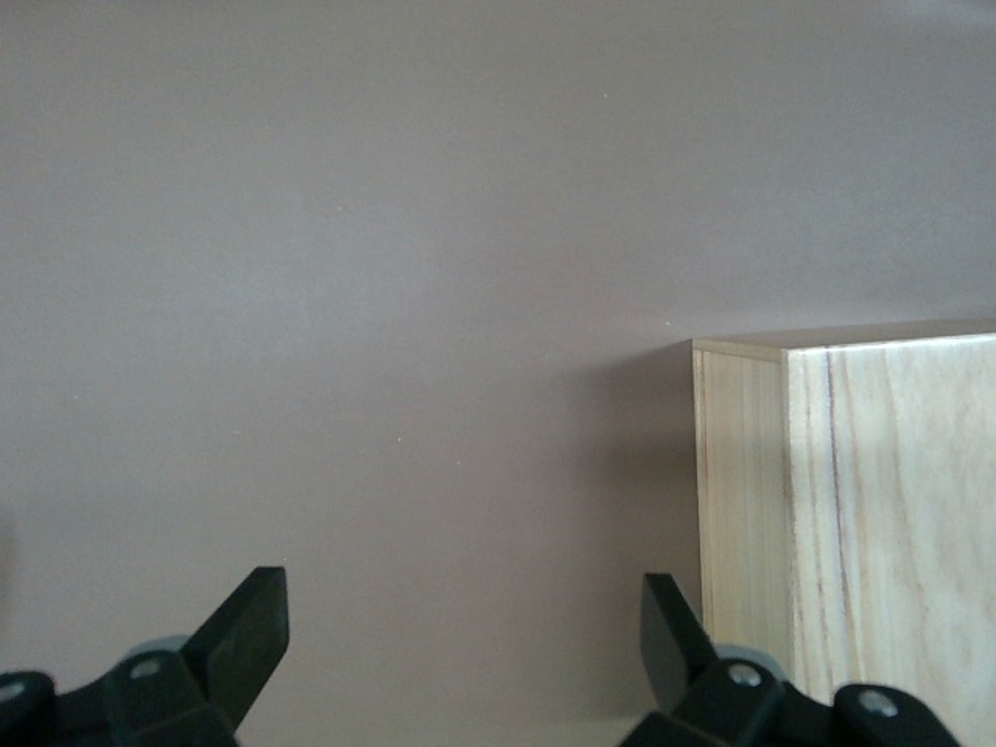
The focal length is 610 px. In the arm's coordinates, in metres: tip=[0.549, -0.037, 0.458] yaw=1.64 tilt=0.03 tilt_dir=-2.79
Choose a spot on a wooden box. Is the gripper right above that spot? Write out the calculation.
Wooden box: pixel (848, 439)
Going straight down, the gripper lands at: (498, 413)
Error right in the picture ≈ 0.248 m
Error up in the picture ≈ 0.001 m
Picture right, in the arm's axes = (cos(yaw), sin(yaw)) = (cos(1.64), sin(1.64)) = (-0.069, 0.998)
Picture up, in the arm's axes = (-sin(yaw), cos(yaw)) = (-0.998, -0.069)
Move = error right · picture right + error up · picture up = 0.248 · (-0.069, 0.998) + 0.001 · (-0.998, -0.069) = (-0.018, 0.247) m
Goal = tip + move = (0.549, -0.037) + (-0.018, 0.247) = (0.531, 0.210) m
Distance to move = √((-0.018)² + 0.247²) = 0.248 m
Lined up (within 0.02 m)? 0.248 ≥ 0.02, so no
